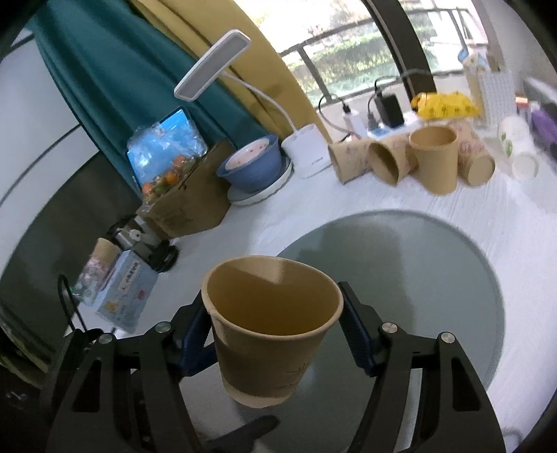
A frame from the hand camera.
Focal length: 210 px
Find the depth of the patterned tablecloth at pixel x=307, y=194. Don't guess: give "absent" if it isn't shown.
absent
At which pixel can you see the round grey disc, and how far away, in inches? Don't guess: give "absent" if it isn't shown.
x=418, y=279, 7.1 inches
Could you estimate how far the cardboard box at pixel x=188, y=206 is from the camera? Don't guess: give "absent" if it isn't shown.
About 18.0 inches from the camera.
So which is further, the brown paper cup at pixel x=272, y=328 or the surface at x=324, y=195? Don't guess: give "absent" if it isn't shown.
That would be the surface at x=324, y=195.
